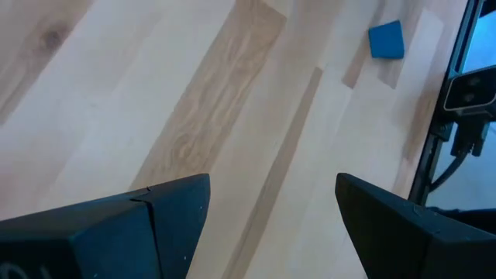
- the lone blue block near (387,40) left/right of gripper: right
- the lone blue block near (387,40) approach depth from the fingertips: 17.3 cm
